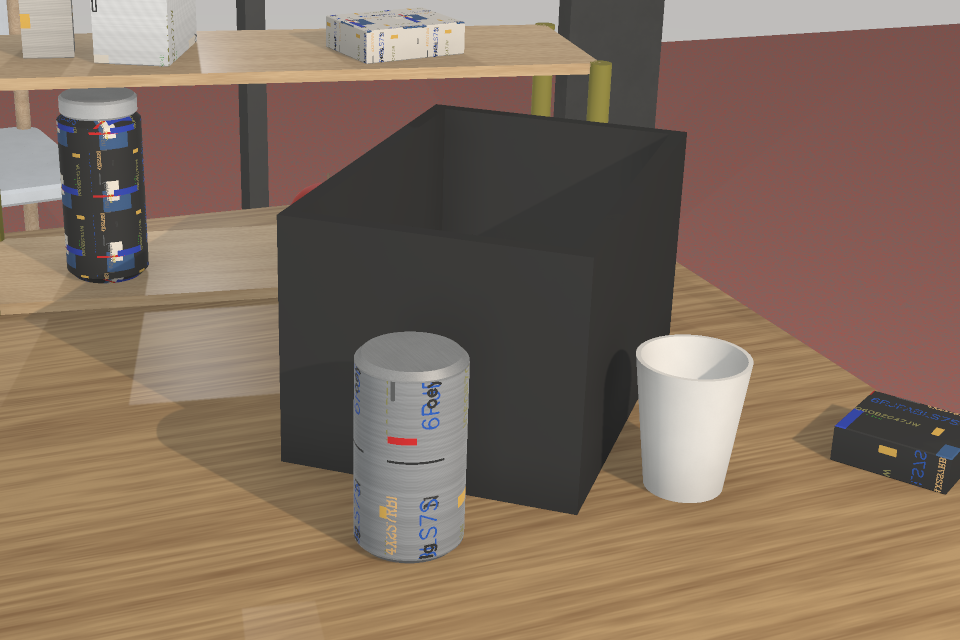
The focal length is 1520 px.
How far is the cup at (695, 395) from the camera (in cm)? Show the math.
Real size ≈ 10.8 cm
Opposite edges: (695, 335), (695, 502)
Size in the image = 502 - 335 = 167 px
Depth = focal length · real size / size in the image = 1520 · 10.8 / 167 = 98.3 cm
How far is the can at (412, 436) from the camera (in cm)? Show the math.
Real size ≈ 13.3 cm
Opposite edges: (412, 332), (412, 562)
Size in the image = 562 - 332 = 230 px
Depth = focal length · real size / size in the image = 1520 · 13.3 / 230 = 87.9 cm
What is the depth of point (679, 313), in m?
1.265
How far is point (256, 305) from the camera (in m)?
1.250
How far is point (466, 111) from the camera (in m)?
1.183
